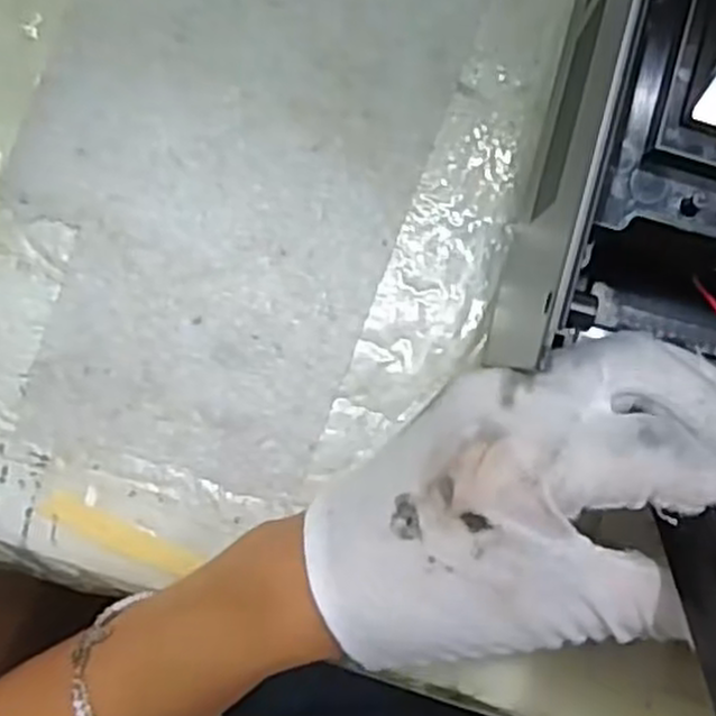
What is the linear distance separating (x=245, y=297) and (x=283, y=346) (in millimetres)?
22

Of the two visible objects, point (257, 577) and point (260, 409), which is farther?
point (260, 409)

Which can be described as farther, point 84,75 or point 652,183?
point 84,75

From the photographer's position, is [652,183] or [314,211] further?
[314,211]

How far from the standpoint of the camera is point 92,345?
321 millimetres

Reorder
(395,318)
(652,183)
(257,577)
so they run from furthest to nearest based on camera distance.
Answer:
(395,318), (257,577), (652,183)

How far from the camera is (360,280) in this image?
0.317m

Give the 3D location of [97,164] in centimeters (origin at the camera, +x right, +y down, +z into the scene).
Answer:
(-8.7, -6.7, 32.3)

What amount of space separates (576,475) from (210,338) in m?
0.165

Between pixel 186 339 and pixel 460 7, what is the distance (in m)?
0.157

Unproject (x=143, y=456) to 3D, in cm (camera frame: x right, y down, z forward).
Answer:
(-7.2, 3.5, 31.7)

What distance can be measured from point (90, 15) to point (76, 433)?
0.145 metres

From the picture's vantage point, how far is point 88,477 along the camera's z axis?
0.318 meters

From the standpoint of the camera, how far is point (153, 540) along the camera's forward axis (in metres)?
0.317

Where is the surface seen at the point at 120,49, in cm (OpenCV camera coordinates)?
(-7.9, -10.7, 32.2)

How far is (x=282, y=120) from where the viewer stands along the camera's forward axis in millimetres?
320

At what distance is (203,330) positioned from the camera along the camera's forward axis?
0.321 meters

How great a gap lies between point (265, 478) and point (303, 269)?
76 millimetres

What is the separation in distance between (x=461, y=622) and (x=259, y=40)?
0.218 metres

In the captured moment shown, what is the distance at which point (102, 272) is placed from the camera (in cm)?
32.2

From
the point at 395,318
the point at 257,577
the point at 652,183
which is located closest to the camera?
the point at 652,183

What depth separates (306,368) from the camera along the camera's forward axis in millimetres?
317

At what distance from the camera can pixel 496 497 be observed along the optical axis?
7.77 inches
